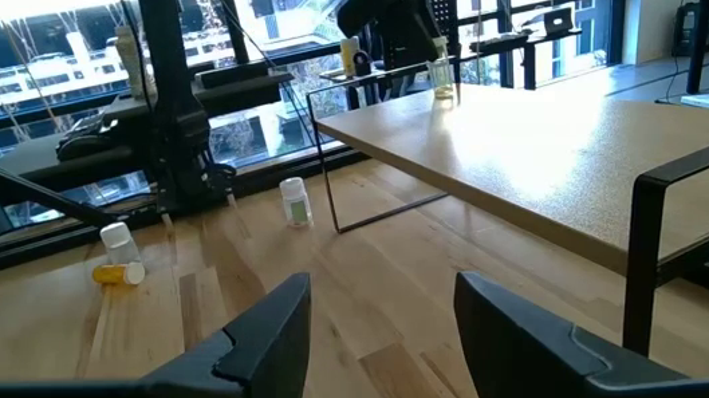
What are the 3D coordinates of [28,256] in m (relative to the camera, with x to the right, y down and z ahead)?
(-0.493, 0.087, 0.640)

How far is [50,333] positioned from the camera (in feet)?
1.472

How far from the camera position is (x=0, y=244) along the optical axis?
0.670 m

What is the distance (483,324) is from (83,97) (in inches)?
144.61

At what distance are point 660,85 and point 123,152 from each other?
14.250 ft

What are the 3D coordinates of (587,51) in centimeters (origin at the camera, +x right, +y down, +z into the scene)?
(253.3, -160.0, 477.2)

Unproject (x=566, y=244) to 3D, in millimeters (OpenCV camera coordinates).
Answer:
(94, 20, 193)

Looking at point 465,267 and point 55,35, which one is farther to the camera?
point 55,35

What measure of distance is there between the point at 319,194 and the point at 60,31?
318.8 centimetres

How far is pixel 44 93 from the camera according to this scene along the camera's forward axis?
3015mm

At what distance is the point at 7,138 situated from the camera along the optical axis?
3037 mm

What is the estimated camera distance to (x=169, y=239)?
0.629 meters

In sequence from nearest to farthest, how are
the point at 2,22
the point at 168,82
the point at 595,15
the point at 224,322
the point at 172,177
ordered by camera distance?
the point at 224,322, the point at 168,82, the point at 172,177, the point at 2,22, the point at 595,15

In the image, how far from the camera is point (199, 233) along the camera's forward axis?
0.632m

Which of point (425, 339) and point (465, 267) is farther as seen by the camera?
point (465, 267)

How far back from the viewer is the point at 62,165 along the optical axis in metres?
0.946

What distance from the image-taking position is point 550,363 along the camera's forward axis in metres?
0.065

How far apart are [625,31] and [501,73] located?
2.033m

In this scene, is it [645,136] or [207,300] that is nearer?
[645,136]

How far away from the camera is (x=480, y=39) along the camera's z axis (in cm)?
273.3

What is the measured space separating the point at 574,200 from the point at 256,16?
3728mm

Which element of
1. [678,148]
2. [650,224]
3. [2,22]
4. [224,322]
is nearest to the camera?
[650,224]

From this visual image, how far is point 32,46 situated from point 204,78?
2.683m
